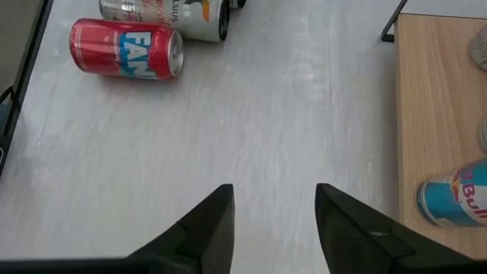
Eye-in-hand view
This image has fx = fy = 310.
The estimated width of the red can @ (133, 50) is 2.3 inches.
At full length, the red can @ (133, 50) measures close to 4.9 inches.
